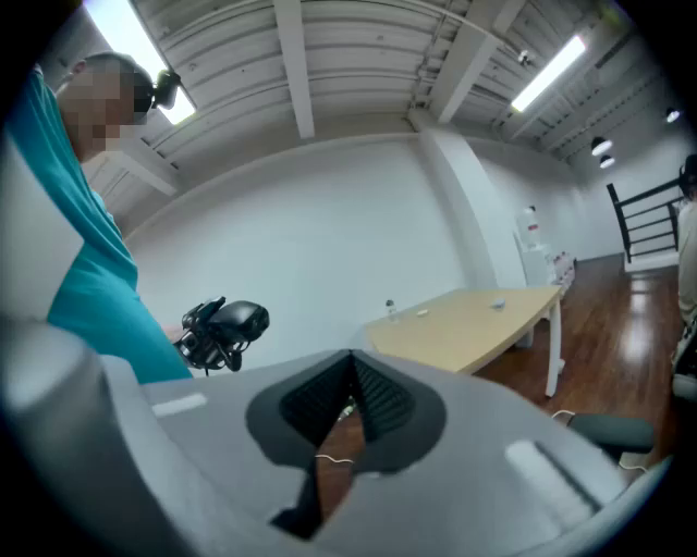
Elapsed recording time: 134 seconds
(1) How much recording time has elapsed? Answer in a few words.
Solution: 134 seconds
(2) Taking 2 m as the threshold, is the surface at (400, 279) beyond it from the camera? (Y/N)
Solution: N
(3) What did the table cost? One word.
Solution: Unknown
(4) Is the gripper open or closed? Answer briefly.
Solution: Closed, tips together
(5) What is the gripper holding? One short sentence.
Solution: The gripper isn't holding anything.
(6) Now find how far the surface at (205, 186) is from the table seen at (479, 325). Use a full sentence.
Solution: Between the table seen at (479, 325) and the surface at (205, 186), the distance is 2.5 m.
